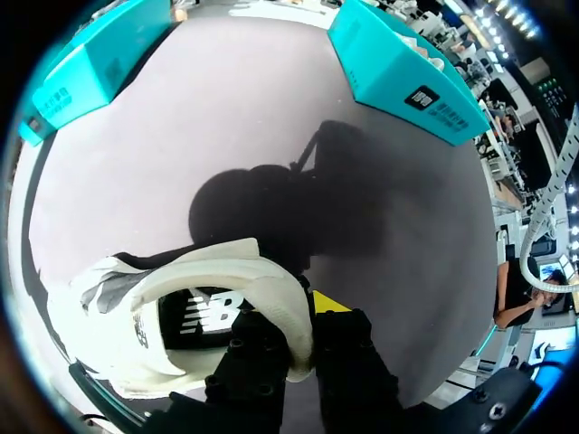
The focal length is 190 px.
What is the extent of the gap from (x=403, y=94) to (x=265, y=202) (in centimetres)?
28.1

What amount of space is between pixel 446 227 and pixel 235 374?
0.39 m

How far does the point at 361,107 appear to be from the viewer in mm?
266

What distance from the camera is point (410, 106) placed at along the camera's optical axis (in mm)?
256

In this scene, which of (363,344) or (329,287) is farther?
(329,287)

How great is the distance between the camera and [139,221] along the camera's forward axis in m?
0.15

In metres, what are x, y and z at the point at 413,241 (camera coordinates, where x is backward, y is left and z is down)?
(-0.252, -0.168, 0.030)

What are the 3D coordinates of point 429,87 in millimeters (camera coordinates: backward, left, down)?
(-197, -205, -218)

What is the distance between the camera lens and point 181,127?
17.3 cm

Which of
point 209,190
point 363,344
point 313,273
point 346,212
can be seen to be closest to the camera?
point 363,344

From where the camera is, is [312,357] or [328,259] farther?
[328,259]

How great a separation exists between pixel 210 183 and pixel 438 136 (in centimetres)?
48.2

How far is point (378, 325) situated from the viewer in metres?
0.21

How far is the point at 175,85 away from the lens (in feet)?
0.57

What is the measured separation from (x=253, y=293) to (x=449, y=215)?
392 millimetres

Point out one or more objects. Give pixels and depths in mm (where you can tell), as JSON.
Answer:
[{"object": "lid", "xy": [407, 76], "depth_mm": 187}, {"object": "shoe", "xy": [182, 289]}]

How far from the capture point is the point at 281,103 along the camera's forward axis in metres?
0.22

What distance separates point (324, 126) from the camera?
233 millimetres
